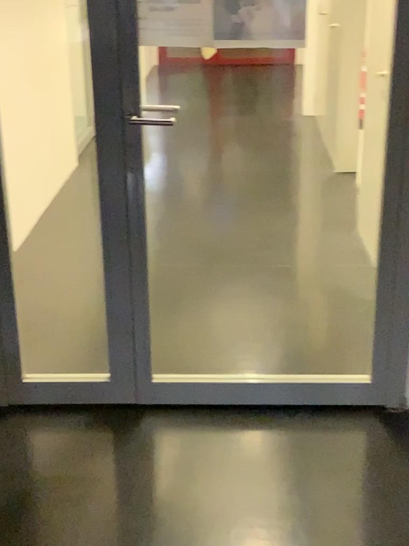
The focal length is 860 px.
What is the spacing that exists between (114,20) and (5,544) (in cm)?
155

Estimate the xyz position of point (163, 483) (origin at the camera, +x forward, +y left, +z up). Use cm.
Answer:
(267, 13, -65)

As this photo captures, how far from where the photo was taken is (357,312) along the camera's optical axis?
383cm

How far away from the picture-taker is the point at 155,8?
265 cm

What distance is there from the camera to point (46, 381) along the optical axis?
10.3ft

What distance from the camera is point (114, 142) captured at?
108 inches

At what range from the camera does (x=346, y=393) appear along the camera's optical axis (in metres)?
3.07

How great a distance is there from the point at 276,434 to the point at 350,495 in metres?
0.41

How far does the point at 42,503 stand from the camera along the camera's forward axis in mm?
2570

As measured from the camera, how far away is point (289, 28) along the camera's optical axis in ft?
8.57

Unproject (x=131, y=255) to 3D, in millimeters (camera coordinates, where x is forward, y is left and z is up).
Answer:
(2900, 245, 57)

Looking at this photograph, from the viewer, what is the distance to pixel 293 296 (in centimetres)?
396

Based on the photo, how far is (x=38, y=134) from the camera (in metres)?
4.73

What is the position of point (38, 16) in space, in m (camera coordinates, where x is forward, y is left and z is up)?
(4.55, 0.87, 1.35)
